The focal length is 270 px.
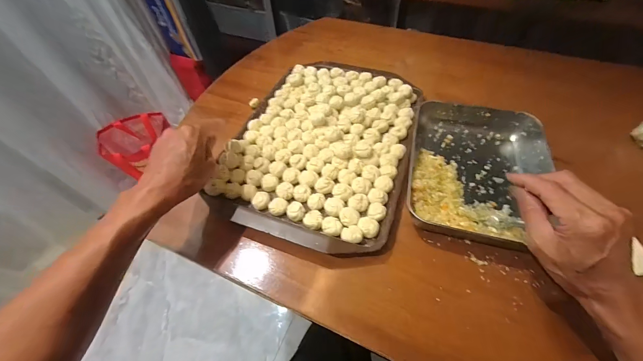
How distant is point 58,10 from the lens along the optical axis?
1.037 metres

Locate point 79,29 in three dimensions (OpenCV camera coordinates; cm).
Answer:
(-98.3, -61.6, 109.9)

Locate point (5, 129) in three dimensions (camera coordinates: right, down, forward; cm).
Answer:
(-117.5, -18.9, 100.4)

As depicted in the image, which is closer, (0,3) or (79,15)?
(0,3)

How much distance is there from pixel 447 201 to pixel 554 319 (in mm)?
179

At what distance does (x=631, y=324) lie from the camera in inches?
9.60

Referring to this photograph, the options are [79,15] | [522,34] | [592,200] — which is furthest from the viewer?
[79,15]

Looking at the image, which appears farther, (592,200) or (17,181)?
(17,181)

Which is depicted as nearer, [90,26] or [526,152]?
[526,152]

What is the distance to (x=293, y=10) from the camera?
41.34 inches

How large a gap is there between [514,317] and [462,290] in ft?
0.198

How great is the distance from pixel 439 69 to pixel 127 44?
4.376 ft

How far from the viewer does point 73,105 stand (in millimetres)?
1166

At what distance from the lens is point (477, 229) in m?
0.359

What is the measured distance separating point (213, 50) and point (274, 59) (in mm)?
873

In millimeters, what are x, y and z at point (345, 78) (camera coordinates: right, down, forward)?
(50, -215, 568)

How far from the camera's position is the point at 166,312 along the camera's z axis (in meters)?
1.118

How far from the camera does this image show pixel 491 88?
0.635 metres

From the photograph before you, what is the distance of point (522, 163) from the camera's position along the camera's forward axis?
17.35 inches

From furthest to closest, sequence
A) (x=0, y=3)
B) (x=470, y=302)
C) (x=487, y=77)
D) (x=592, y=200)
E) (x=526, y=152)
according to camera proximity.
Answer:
(x=0, y=3) > (x=487, y=77) > (x=526, y=152) > (x=470, y=302) > (x=592, y=200)

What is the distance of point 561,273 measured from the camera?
0.271 metres

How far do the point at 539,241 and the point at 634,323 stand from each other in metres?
0.094

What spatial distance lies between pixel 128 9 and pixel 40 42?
1.150 ft
